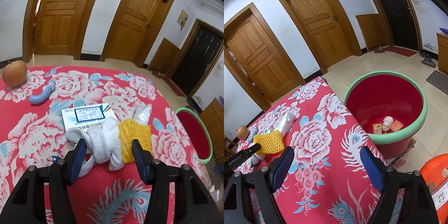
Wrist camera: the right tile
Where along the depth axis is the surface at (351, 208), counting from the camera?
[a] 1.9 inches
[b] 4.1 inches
b
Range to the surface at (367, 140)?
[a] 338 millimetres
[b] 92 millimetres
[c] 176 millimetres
c
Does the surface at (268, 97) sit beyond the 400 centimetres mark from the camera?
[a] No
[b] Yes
a
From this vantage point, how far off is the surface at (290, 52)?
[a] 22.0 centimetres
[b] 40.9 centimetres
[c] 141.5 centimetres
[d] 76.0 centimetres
c
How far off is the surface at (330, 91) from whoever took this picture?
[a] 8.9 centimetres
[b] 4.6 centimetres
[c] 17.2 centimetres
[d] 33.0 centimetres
d
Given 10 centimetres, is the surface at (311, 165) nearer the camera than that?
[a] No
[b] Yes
a
